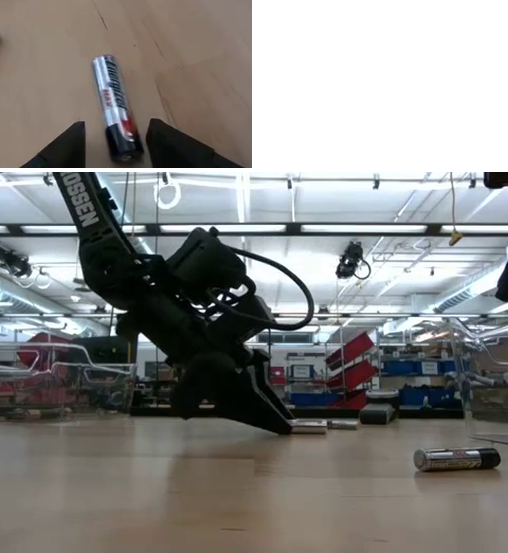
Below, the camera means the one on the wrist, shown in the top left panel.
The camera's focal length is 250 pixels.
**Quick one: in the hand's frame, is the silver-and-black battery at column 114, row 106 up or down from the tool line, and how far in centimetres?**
1.4 cm up

